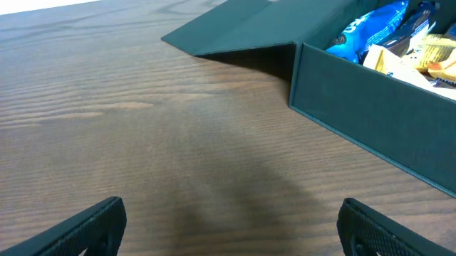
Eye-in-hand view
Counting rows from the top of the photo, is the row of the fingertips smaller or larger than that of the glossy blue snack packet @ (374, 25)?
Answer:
Larger.
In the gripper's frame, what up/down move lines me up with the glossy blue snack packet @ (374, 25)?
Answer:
Up by 0.063 m.
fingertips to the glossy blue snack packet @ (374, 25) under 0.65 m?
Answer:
Yes.
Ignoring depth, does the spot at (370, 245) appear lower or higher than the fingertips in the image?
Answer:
Lower.
